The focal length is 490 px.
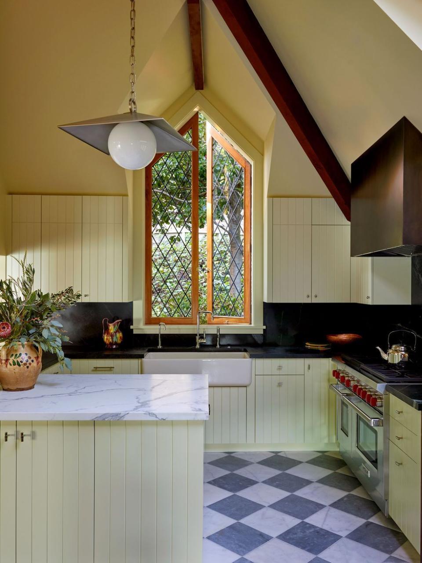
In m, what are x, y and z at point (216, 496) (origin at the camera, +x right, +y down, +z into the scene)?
(0.04, 1.56, 3.52)

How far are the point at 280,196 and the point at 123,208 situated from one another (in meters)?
1.50

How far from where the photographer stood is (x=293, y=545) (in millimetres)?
2879

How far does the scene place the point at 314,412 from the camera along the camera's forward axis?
4.41 m

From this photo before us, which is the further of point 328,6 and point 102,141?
point 328,6

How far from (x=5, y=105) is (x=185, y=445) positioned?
3198 millimetres

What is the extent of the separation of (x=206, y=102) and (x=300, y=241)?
171cm

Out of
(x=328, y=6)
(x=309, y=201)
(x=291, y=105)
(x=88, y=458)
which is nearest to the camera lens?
(x=88, y=458)

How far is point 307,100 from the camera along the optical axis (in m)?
3.86

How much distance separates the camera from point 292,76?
3801 mm

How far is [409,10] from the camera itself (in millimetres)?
2238

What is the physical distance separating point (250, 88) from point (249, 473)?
3209 millimetres

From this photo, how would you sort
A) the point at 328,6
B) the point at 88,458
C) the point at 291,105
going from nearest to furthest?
the point at 88,458 → the point at 328,6 → the point at 291,105

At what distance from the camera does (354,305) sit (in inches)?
195

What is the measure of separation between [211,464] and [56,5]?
146 inches

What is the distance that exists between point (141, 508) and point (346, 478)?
2205mm

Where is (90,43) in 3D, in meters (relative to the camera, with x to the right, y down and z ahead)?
(-0.88, -1.75, 3.57)

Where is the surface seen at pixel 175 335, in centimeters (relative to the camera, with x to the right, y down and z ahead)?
(-36, 55, 492)

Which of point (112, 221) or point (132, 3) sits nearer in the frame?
point (132, 3)

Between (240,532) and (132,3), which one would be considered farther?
(240,532)

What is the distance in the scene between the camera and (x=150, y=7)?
11.5 feet

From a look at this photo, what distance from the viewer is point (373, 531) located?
120 inches

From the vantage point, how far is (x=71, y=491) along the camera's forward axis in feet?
7.36
